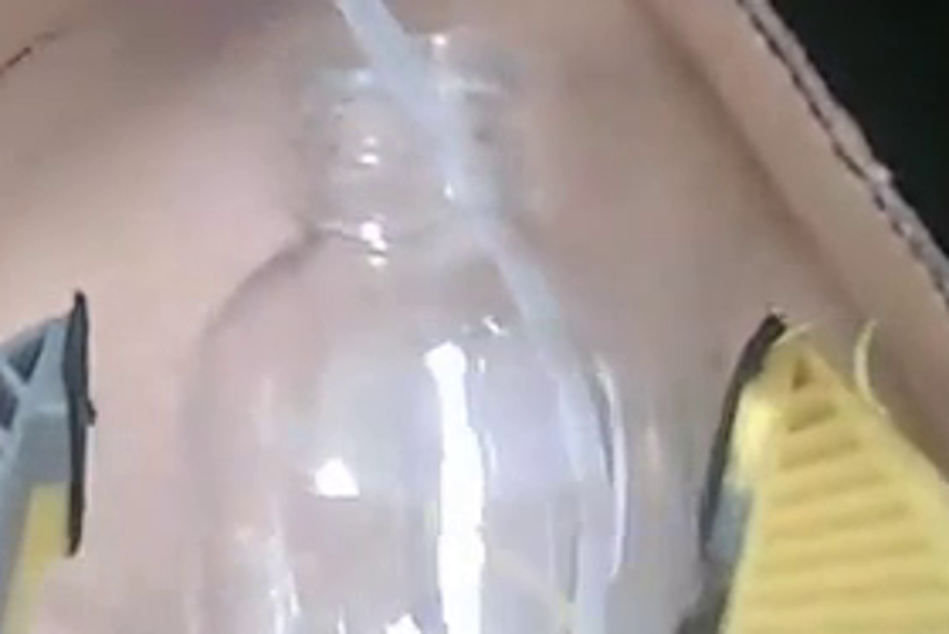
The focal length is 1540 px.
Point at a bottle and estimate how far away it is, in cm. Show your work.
Pixel: (398, 513)
Edge pixels: (201, 503), (611, 503)
Size in pixels = 611 − 201 = 410 px
Real size ≈ 4.1 cm
Distance from the camera = focal length × real size ÷ size in pixels = 1540 × 4.1 ÷ 410 = 15.4 cm
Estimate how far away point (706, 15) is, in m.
0.12
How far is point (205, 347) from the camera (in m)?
0.16
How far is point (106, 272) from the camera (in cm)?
16.7
